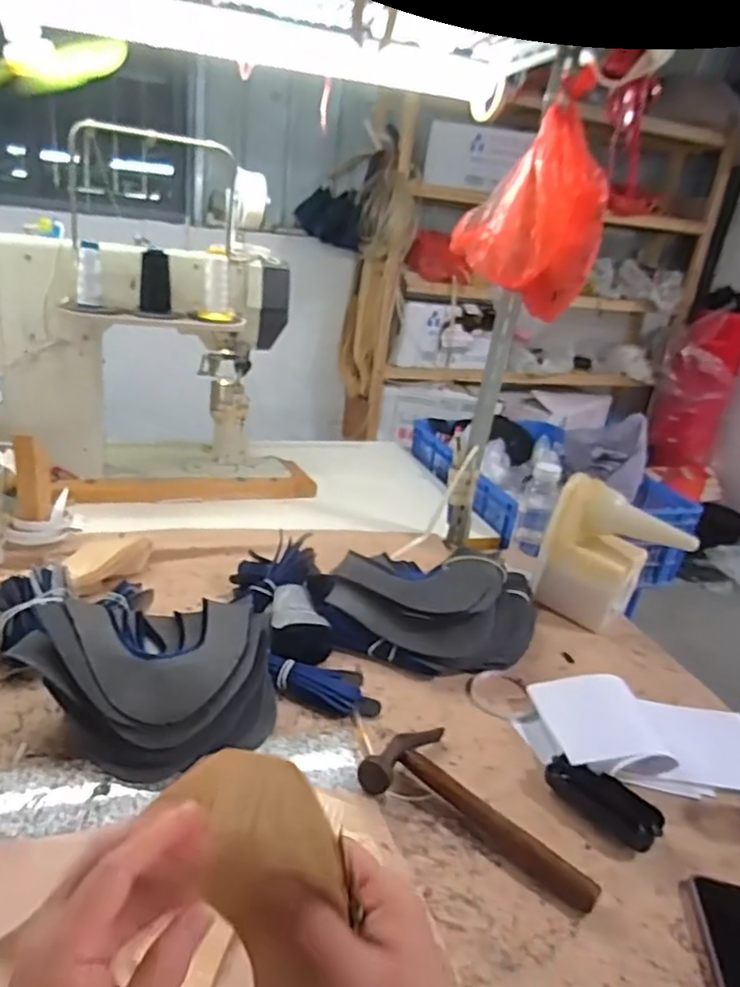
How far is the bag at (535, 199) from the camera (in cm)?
87.3
